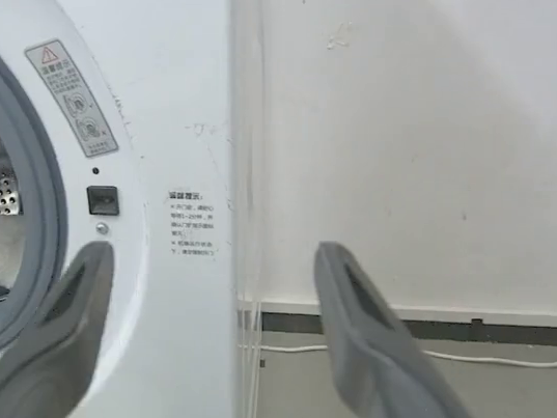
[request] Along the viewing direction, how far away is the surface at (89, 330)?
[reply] The z-distance from the camera to the surface at (89, 330) is 0.08 m.
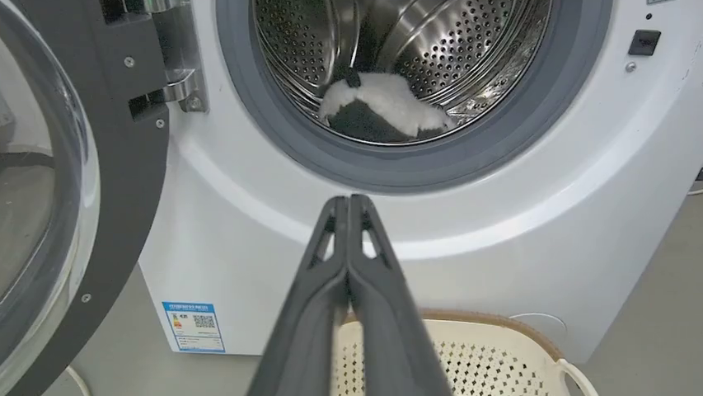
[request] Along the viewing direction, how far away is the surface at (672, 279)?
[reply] The z-distance from the camera to the surface at (672, 279) is 0.77 m.
